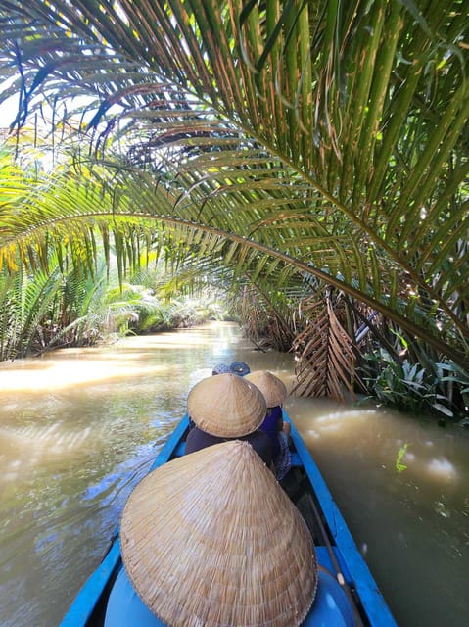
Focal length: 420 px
I need the width of the conical straw hat located at <226, 406>. (in cm)
Answer:
Around 38 centimeters
What's the z-distance of the purple shirt located at <252, 438> from the camera (cm)?
Answer:
Around 196 centimeters
